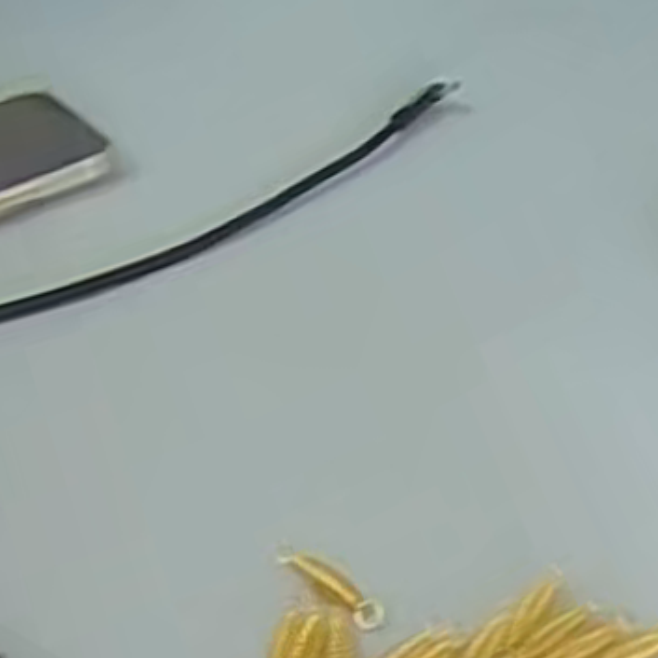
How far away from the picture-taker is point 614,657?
29.4 cm

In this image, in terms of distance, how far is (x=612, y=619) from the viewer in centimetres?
30.2

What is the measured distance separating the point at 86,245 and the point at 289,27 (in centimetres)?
41.1

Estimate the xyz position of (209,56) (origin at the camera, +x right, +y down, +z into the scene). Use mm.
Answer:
(-80, -184, 856)

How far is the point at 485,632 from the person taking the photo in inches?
11.86

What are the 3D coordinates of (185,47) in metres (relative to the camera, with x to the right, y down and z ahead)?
(-0.095, -0.187, 0.840)

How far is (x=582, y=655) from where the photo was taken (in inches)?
11.57

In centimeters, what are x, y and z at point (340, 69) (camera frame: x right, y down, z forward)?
(0.8, -18.9, 91.6)

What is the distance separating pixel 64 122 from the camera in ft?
1.715

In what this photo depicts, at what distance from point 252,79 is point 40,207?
44.8 cm

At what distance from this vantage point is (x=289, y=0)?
2.706 ft

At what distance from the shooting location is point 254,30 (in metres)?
0.824

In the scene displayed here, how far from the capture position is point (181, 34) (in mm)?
830

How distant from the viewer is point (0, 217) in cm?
45.9
